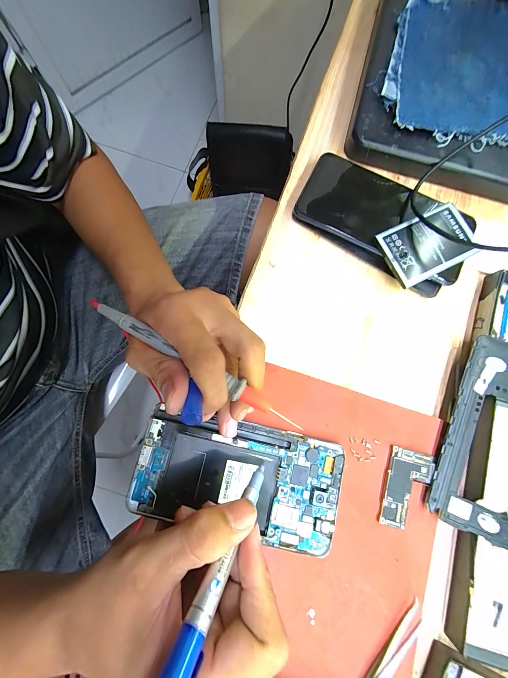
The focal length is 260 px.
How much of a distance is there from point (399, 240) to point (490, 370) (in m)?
0.127

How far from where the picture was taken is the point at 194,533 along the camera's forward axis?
12.2 cm

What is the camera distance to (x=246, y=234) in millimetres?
326

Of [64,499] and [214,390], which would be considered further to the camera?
[64,499]

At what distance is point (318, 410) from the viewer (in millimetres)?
202

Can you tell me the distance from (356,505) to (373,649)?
0.301 ft

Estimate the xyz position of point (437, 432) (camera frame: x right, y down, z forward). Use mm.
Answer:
(146, 74, 203)

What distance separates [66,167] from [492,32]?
0.442 meters

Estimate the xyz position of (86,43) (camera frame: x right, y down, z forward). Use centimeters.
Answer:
(-66.9, -117.6, 101.8)

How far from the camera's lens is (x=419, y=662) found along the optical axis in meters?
0.183

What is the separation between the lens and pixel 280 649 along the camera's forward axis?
0.354 feet

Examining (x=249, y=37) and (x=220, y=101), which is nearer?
(x=249, y=37)

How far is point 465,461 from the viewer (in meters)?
0.194

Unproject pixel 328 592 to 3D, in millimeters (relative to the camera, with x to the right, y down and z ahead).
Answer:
(53, 181, 182)

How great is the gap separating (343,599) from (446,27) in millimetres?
511

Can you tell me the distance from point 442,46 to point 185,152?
148.5 centimetres

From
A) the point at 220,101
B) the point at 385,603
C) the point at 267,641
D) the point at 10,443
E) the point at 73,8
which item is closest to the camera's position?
the point at 267,641

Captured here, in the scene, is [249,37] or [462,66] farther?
[249,37]

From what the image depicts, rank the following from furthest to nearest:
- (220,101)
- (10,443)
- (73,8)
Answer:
(73,8) > (220,101) > (10,443)

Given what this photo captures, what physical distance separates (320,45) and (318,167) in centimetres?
66.4

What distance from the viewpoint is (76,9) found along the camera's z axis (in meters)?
0.967

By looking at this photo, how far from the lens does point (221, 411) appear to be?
18.1 cm

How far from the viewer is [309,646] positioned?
175 millimetres
